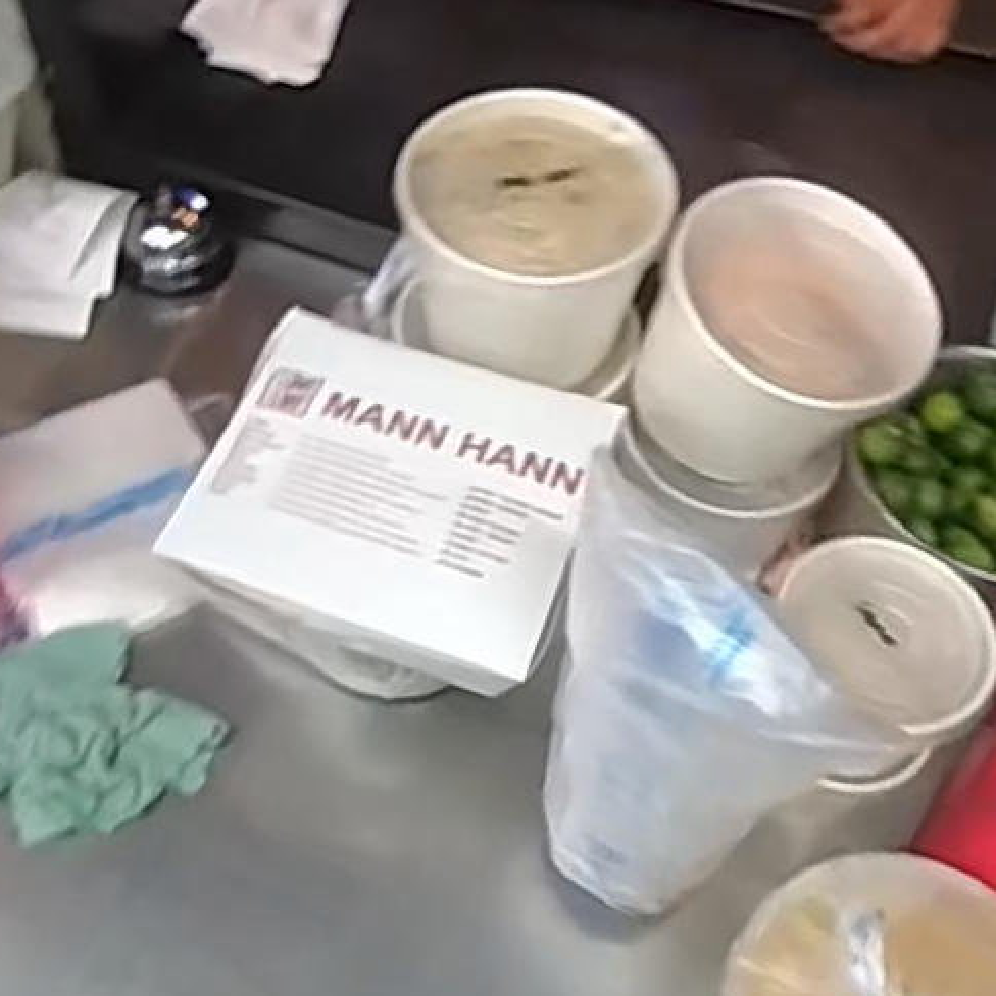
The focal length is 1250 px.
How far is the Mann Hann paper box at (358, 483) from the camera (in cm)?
59.1
